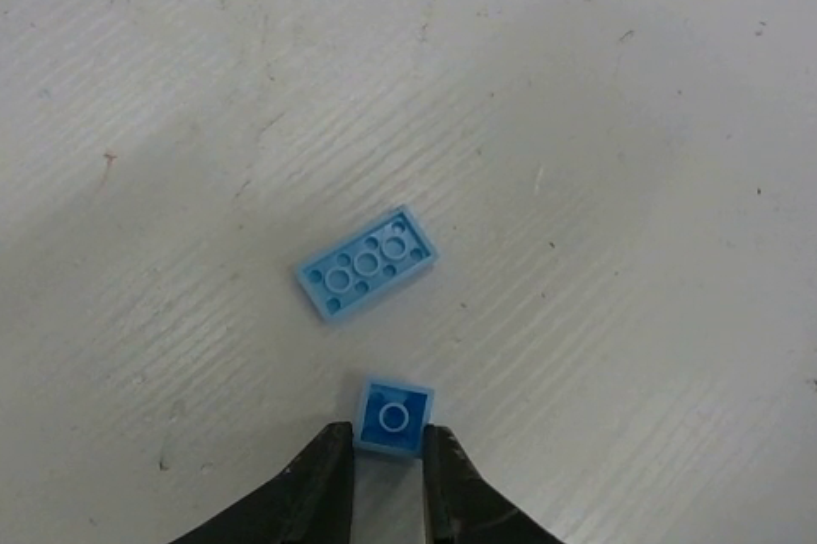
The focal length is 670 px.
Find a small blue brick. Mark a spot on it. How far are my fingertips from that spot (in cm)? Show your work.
Where the fingertips would meet: pixel (397, 440), depth ≈ 14.9 cm
Small blue brick: pixel (354, 272), depth ≈ 15.9 cm
Forward = object depth - fingertip depth = 15.9 - 14.9 = 1.0 cm
Right of the fingertips ≈ -1.1 cm
Down from the fingertips ≈ -3.9 cm
Straight-line distance = √(forward² + right² + down²) = √(1.0² + (-1.1)² + (-3.9)²) = 4.2 cm
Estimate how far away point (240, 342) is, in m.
0.155
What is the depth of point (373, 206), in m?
0.165
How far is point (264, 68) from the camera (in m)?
0.165
